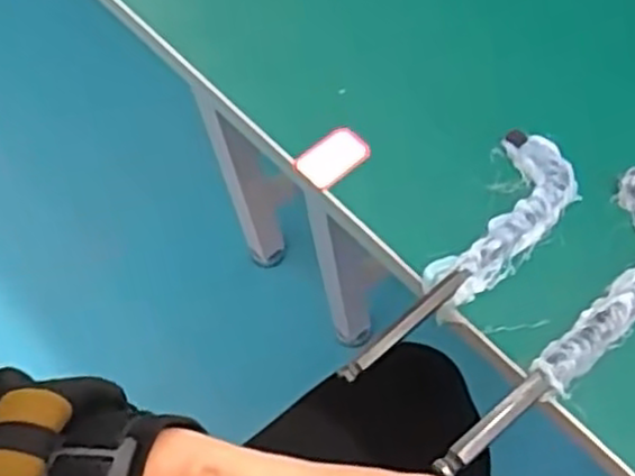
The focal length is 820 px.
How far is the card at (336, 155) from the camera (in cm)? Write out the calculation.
Endpoints: (305, 179), (361, 137)
Real size ~ 3.6 cm
Size in the image = sqrt((361 - 305)**2 + (179 - 137)**2) = 70 px
Depth = focal length * real size / size in the image = 820 * 3.6 / 70 = 42.2 cm
